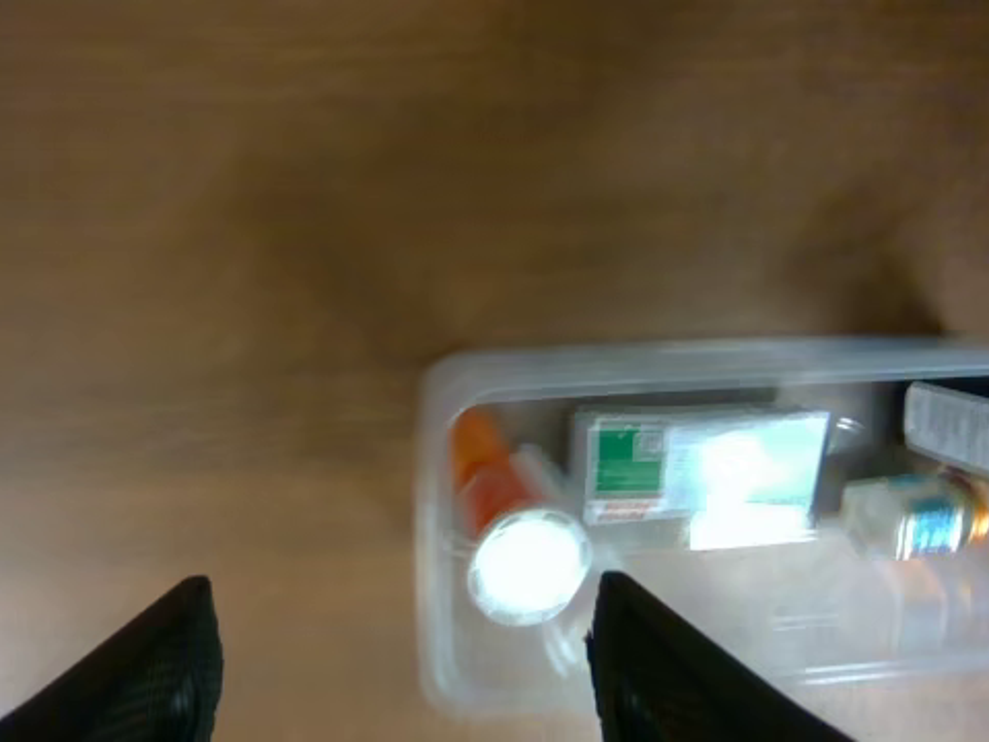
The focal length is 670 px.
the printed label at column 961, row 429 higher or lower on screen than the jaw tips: Higher.
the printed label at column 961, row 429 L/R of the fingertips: Right.
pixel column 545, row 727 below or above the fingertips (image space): Below.
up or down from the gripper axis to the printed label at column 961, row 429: Down.
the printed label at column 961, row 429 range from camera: 31.5 cm.
